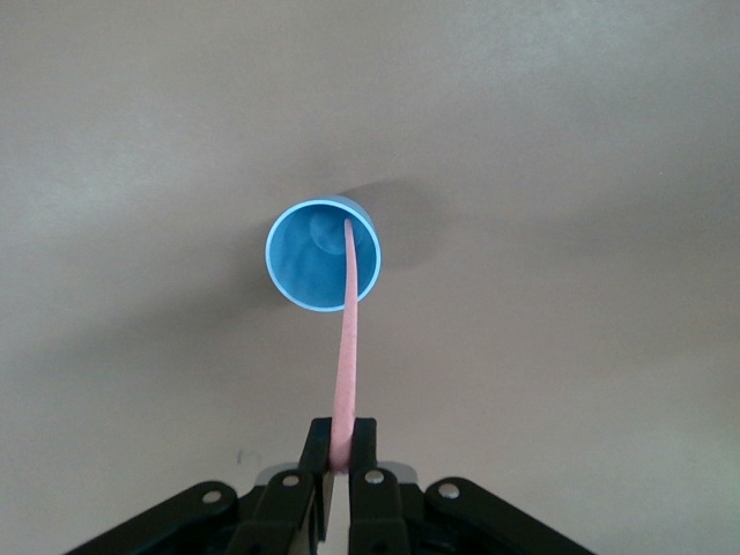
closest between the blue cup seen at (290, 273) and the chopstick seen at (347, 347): The chopstick.
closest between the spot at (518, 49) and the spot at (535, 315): The spot at (518, 49).
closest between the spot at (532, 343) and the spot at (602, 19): The spot at (602, 19).
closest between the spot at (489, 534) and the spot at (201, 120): The spot at (489, 534).
